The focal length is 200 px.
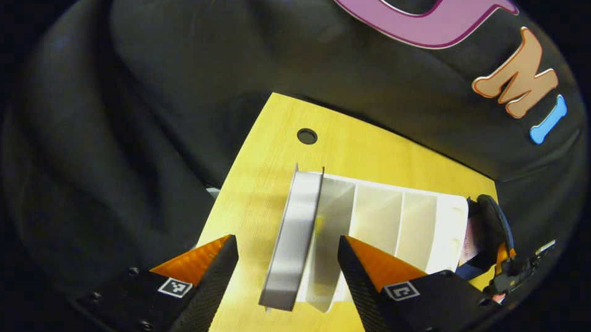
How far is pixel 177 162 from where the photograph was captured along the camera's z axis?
58.4 cm

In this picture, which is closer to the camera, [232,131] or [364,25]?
[364,25]

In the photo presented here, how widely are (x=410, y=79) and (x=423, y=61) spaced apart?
0.229 ft

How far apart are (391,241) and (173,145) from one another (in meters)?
0.681

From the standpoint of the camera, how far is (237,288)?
30.3cm

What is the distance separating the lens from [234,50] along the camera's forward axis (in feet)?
1.169

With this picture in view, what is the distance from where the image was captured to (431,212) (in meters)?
0.286

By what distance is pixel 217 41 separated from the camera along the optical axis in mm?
315

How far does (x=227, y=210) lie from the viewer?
1.242 feet

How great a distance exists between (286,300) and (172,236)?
729 mm

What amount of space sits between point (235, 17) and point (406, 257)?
63.6 cm

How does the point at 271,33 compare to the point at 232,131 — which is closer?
the point at 271,33

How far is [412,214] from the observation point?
1.110 ft

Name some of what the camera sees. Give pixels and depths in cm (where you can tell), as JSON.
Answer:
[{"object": "yellow table", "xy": [267, 182], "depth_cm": 43.3}, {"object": "white slotted bookshelf", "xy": [391, 225], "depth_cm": 27.8}, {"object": "schoolbag", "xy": [487, 231]}]

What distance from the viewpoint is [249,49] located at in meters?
0.370

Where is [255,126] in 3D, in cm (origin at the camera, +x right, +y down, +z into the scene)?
(-10.4, -11.7, 50.6)

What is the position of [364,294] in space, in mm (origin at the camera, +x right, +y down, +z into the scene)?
(37, 78, 80)

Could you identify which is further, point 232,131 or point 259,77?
point 232,131
